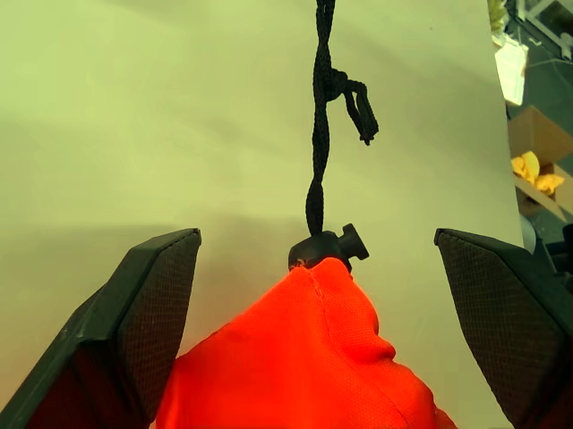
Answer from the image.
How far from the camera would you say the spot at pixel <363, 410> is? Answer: Somewhere near 7.1cm.
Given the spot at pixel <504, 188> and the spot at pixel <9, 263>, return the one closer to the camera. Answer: The closer one is the spot at pixel <9, 263>.
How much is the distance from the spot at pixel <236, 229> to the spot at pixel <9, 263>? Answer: Somewhere around 6.5cm.
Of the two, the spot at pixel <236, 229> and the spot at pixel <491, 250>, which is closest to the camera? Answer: I'd say the spot at pixel <491, 250>.
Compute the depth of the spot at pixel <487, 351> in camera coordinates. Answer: 7.9cm.
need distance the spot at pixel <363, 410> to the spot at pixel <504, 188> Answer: I'd say 19.0cm.
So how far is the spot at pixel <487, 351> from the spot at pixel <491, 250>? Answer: Close to 2.3cm.
